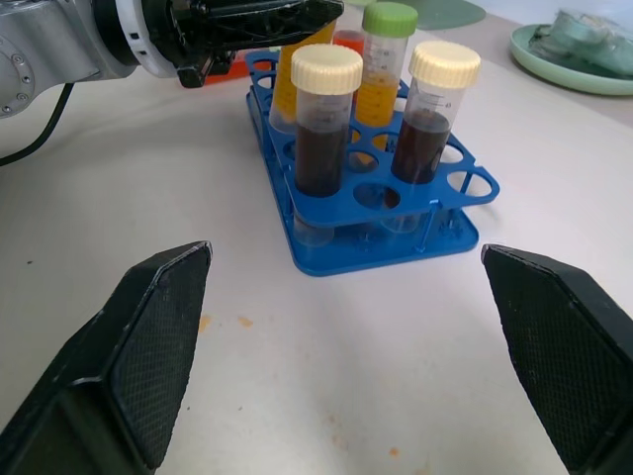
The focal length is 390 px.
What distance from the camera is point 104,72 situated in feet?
0.791

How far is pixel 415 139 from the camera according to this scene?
214 millimetres

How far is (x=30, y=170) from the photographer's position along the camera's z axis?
296 millimetres

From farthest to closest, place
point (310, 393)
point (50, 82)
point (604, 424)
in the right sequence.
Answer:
point (50, 82), point (310, 393), point (604, 424)

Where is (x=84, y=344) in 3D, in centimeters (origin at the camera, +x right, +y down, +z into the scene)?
(-3.5, 1.6, 5.9)

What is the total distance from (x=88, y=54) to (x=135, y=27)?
41mm

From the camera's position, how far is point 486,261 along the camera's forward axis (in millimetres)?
100

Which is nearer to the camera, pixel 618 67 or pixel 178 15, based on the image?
pixel 178 15

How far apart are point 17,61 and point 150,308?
22.7 cm

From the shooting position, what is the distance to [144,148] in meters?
0.326

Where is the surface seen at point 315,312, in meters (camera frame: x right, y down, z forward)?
(0.003, 0.042, 0.221)

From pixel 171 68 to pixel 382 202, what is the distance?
0.154 meters

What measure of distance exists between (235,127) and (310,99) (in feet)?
0.616

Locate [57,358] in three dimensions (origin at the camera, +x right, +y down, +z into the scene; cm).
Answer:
(-3.8, 1.8, 5.8)

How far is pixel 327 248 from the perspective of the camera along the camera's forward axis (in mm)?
243

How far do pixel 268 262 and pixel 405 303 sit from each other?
0.283 ft

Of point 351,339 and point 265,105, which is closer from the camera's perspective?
point 351,339

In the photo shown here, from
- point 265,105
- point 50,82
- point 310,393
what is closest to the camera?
point 310,393

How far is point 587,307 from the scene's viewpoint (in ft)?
0.216

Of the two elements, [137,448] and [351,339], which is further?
[351,339]

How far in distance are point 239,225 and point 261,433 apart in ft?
0.451

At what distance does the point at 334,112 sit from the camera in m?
0.186

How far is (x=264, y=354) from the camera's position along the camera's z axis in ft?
0.658
